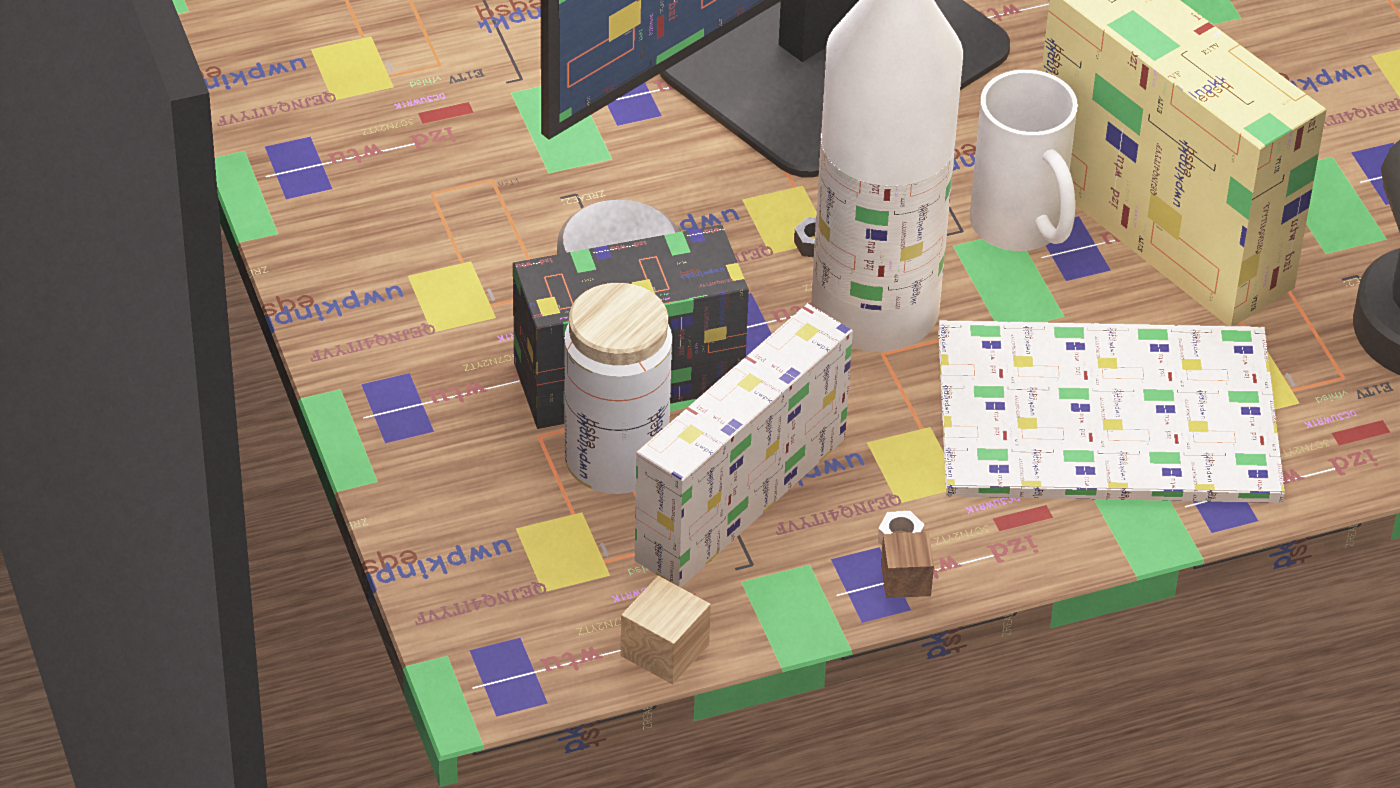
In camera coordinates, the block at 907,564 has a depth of 2.65m.
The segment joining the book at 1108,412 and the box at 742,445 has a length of 0.28m.
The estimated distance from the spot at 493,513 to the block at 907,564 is 0.27m.
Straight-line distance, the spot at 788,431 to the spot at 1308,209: 0.41m.
